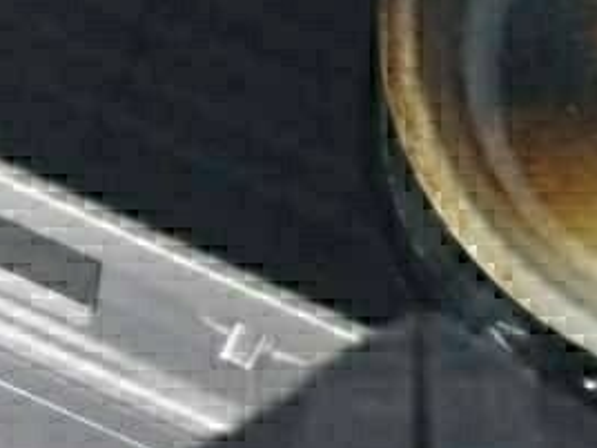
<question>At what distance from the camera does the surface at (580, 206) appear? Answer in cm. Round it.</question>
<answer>40 cm</answer>
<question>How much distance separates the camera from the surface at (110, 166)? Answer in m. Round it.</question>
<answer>0.43 m</answer>
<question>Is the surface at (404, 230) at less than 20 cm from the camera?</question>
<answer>nope</answer>
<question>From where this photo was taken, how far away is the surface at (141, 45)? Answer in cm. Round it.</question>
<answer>44 cm</answer>
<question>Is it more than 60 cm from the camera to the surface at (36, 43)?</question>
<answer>nope</answer>
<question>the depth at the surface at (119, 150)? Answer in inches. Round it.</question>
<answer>17 in</answer>
